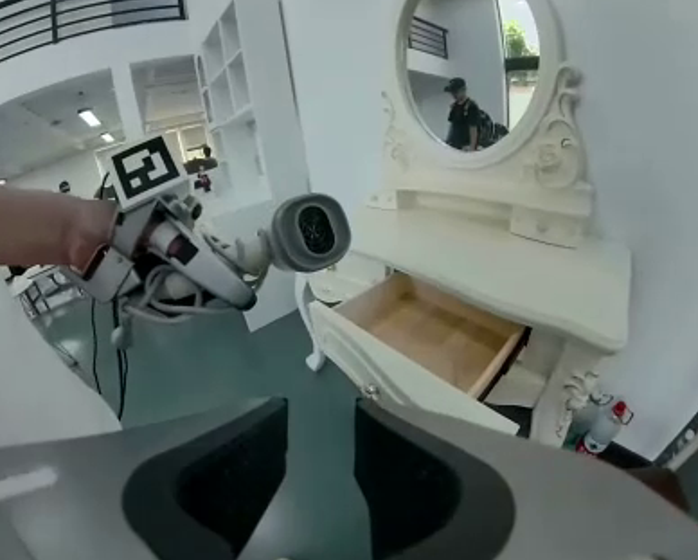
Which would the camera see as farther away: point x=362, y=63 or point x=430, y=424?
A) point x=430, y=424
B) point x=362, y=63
B
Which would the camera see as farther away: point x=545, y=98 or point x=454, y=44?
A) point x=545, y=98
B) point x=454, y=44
B
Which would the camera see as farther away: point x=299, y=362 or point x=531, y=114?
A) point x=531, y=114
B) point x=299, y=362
B
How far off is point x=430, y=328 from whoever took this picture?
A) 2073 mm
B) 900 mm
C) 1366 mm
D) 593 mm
D
